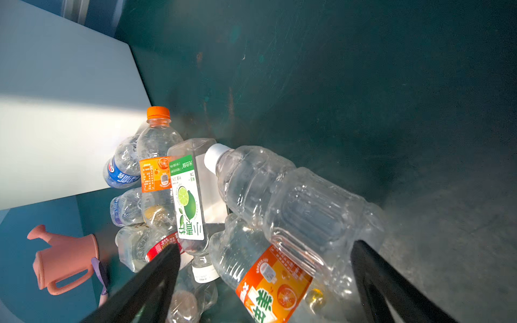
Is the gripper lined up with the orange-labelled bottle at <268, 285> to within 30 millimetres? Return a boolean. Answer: false
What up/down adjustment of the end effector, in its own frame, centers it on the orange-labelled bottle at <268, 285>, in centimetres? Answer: down by 5.8
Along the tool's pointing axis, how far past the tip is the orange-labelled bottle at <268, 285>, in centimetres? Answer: 1.6
